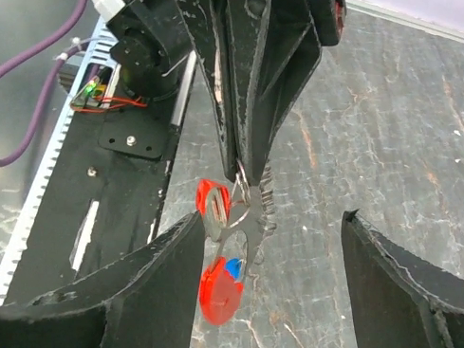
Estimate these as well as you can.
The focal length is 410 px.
does the red tag at <221, 289> fall within 100 millimetres of gripper tips
(yes/no)
=> Yes
